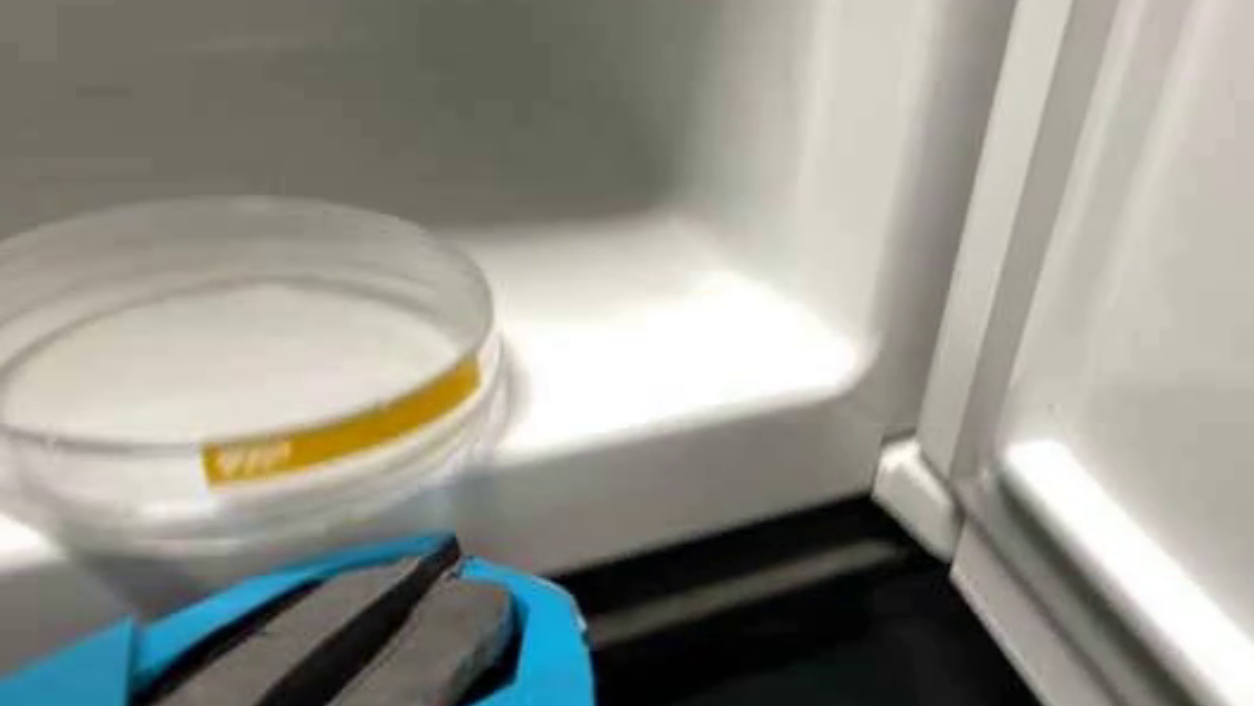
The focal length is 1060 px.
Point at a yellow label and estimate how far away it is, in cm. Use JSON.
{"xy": [241, 462], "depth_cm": 17.2}
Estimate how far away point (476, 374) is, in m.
0.20
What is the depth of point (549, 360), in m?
0.25
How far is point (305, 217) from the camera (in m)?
0.25
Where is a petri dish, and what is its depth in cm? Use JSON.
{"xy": [233, 369], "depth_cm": 22.9}
